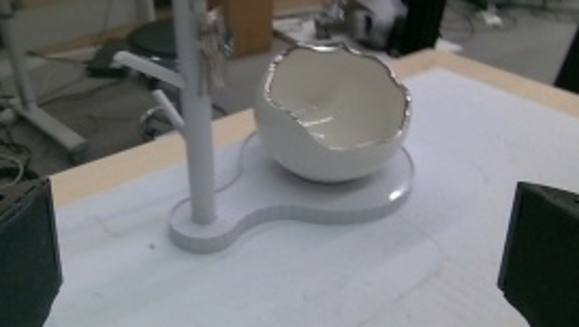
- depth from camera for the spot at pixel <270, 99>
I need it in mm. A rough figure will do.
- 386 mm.
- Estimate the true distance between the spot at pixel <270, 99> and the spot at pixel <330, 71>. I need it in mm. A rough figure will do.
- 87 mm.
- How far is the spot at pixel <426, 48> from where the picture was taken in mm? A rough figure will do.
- 1504 mm.
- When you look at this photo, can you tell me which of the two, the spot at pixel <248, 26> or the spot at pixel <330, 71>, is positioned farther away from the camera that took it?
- The spot at pixel <248, 26>.
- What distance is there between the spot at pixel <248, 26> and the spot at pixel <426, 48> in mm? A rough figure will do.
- 1138 mm.
